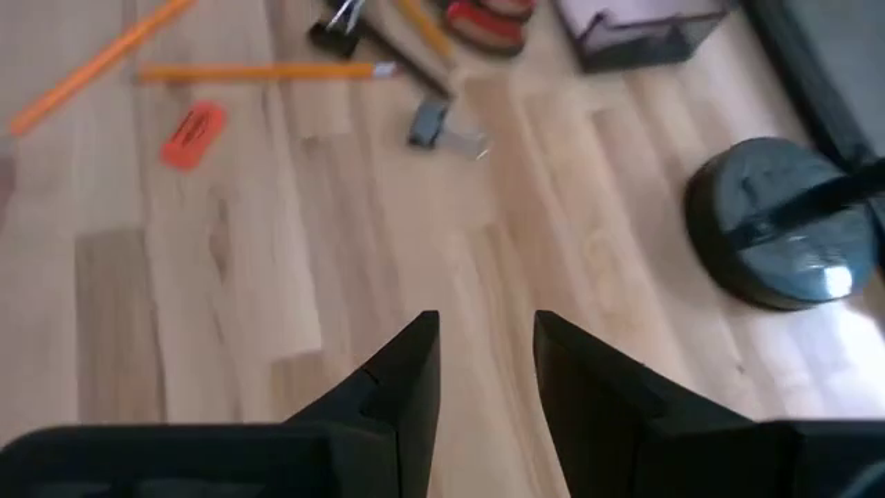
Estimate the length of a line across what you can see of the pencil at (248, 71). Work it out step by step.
Real size ≈ 17.5 cm
Opposite edges: (138, 73), (397, 70)
Apparent size = √((397 − 138)² + (73 − 70)²) = 259 px
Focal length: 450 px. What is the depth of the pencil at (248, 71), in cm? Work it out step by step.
Depth = focal length × real size ÷ apparent size = 450 × 17.5 ÷ 259 = 30.4 cm
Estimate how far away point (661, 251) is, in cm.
31.9
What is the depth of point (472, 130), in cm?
32.5
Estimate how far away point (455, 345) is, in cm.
27.9
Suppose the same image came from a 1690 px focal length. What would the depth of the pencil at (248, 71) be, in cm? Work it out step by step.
Depth = focal length × real size ÷ apparent size = 1690 × 17.5 ÷ 259 = 114.2 cm
